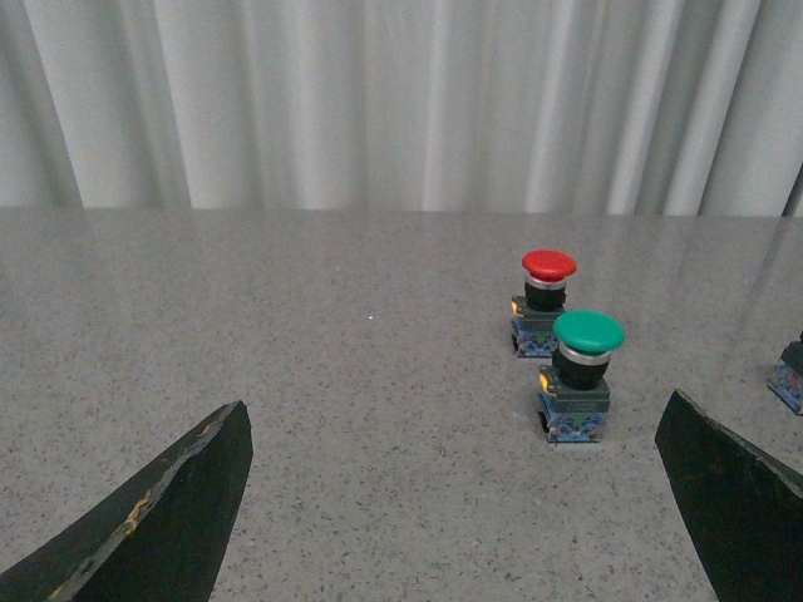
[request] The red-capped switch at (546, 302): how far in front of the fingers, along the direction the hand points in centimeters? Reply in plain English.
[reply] 23.5 cm along the approach axis.
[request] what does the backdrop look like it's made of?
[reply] It looks like pale fabric hanging in folds.
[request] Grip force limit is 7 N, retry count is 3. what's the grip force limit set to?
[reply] The grip force limit is 7 N.
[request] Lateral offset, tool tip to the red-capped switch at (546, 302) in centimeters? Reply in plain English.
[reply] Around 9.5 cm to the right.
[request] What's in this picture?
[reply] A few push-button switches are sitting on a speckled grey surface in front of a pale curtain, with dark gripper fingers at the bottom corners.
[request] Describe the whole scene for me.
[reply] A speckled grey-brown surface stretches back to a pale, pleated curtain. Two mushroom-style push buttons, one red and one green, stand right of center, and part of another dark, blocky item is cut off at the right edge. Two dark gripper fingers reach in from the lower left and lower right.
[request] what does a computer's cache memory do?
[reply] It keeps frequently used data close to the processor so it can be reached faster.
